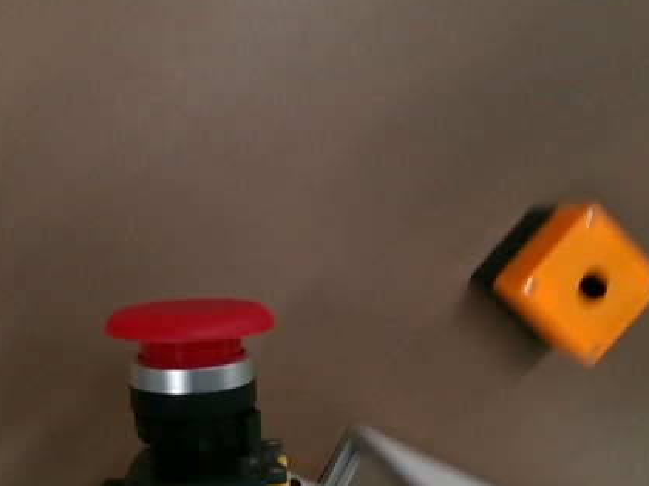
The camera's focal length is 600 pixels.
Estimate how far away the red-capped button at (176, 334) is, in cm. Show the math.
Real size: about 3.4 cm
Endpoints: (108, 334), (255, 334)
Size in the image = 255 - 108 = 147 px
Distance = focal length * real size / size in the image = 600 * 3.4 / 147 = 13.9 cm
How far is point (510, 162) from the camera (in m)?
0.426
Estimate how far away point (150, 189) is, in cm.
39.7
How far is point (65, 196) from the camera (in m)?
0.391
